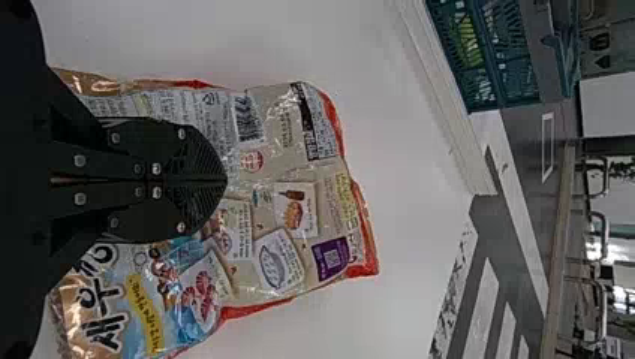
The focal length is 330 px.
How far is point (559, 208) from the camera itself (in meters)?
6.188

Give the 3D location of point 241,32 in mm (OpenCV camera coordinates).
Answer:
(-65, -117, 259)

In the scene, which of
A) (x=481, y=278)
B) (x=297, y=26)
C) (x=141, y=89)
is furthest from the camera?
(x=481, y=278)

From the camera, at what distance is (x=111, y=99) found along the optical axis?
18.5cm

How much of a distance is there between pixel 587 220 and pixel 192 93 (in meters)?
9.567

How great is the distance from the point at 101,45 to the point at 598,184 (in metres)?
9.618

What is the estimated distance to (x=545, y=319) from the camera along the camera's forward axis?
17.274 feet

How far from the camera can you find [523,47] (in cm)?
47.2

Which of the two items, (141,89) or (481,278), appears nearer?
(141,89)

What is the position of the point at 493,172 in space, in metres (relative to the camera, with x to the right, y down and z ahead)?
(1.707, -0.053, 3.236)

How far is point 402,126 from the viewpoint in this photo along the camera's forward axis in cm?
44.3

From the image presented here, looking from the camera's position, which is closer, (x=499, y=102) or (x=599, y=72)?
(x=499, y=102)

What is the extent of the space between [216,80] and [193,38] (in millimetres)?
32

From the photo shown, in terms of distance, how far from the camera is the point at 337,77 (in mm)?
346

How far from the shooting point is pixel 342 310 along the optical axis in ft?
1.134

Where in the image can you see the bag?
[262,172]

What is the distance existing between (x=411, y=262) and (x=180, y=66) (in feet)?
1.238

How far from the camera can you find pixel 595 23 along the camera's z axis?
730.2 cm
